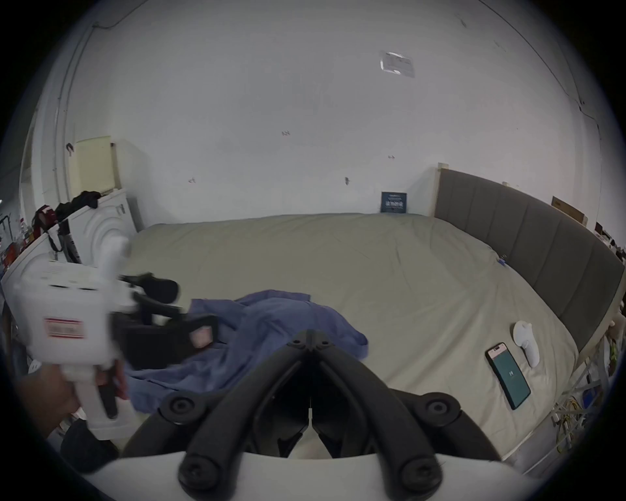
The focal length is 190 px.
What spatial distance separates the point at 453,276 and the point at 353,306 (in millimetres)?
349

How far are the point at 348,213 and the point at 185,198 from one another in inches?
42.05

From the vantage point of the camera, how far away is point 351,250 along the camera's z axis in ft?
2.093

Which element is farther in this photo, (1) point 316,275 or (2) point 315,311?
(1) point 316,275

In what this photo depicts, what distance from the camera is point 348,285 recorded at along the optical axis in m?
0.477

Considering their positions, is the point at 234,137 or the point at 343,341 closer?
the point at 343,341

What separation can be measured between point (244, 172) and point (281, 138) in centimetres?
29.4

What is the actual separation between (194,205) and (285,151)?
69.7 cm

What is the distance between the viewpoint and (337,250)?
25.25 inches

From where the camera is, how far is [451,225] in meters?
0.802

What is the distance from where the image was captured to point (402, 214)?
1024mm

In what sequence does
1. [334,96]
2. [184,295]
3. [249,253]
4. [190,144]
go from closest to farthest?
[184,295]
[249,253]
[334,96]
[190,144]

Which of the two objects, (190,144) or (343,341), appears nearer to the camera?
(343,341)

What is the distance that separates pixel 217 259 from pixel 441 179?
1.236 m

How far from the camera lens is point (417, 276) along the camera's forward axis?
0.487 meters

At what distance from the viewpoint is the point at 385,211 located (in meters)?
1.094

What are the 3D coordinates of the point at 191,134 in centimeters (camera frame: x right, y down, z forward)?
(-74.7, -71.7, 82.9)

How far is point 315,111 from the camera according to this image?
0.824 meters

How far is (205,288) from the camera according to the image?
46.5cm

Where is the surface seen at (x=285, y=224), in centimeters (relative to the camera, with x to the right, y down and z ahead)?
(-13.2, -12.8, 88.3)

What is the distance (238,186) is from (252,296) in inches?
32.74

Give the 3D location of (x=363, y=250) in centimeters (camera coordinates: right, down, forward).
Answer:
(17.4, 0.0, 63.0)

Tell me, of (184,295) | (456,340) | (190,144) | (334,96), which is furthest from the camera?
(190,144)
